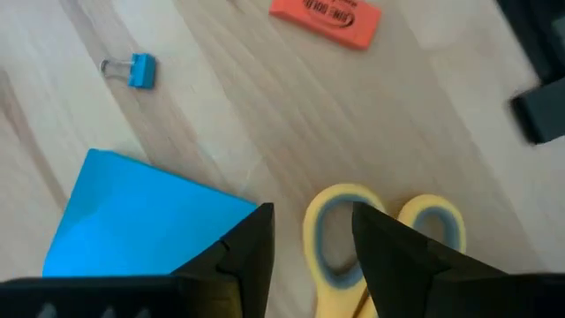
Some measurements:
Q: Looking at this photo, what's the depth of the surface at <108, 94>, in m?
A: roughly 0.125 metres
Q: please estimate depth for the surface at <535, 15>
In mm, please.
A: roughly 127 millimetres
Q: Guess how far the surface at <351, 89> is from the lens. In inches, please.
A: roughly 4.9 inches
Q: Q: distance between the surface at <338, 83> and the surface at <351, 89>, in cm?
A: roughly 0.6 centimetres
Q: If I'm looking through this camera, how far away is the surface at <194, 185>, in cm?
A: roughly 11.7 centimetres
